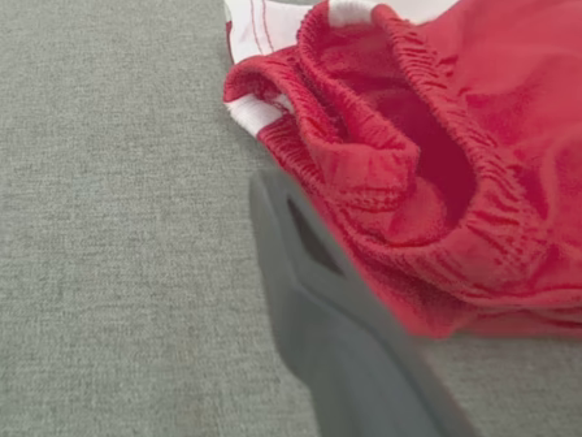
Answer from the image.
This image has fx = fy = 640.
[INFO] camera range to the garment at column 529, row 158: 8.4 inches
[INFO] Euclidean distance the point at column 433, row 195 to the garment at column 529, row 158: 1.3 inches
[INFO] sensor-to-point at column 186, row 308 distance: 7.6 inches
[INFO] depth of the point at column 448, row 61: 9.2 inches
